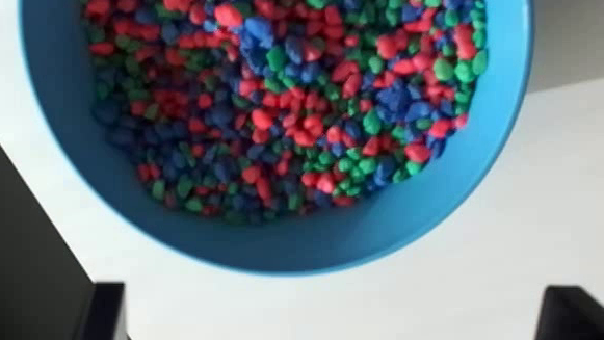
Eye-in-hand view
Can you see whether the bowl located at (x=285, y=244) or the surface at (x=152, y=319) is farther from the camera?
surface at (x=152, y=319)
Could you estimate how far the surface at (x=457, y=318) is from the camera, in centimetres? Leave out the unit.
38.3
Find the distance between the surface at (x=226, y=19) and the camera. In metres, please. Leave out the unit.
0.282
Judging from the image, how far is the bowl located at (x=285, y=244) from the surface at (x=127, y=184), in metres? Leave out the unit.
0.070
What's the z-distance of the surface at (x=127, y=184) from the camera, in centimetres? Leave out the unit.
31.2
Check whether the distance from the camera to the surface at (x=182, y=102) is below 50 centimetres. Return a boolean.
true
